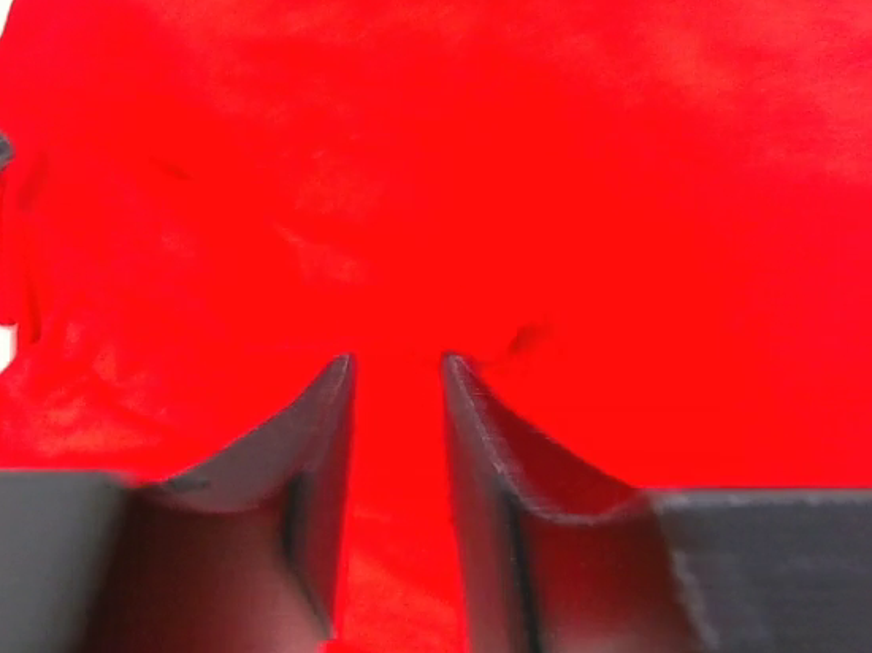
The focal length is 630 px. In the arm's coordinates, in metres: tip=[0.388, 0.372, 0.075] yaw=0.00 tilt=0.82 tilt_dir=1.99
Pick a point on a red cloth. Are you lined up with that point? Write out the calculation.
Red cloth: pixel (568, 146)
Where the gripper would land if lowered straight down: (466, 329)
Offset right in the picture ≈ 0.030 m
Offset up in the picture ≈ 0.055 m
Picture right, in the arm's axes = (cos(yaw), sin(yaw)) = (cos(0.00), sin(0.00)) = (1.000, 0.000)
Picture up, in the arm's axes = (-sin(yaw), cos(yaw)) = (0.000, 1.000)
Move = offset right · picture right + offset up · picture up = 0.030 · (1.000, 0.000) + 0.055 · (0.000, 1.000) = (0.030, 0.055) m
New position = tip + move = (0.388, 0.372) + (0.030, 0.055) = (0.418, 0.427) m
Distance to move = √(0.030² + 0.055²) = 0.063 m
Lined up (within 0.02 m)? 0.063 ≥ 0.02, so no
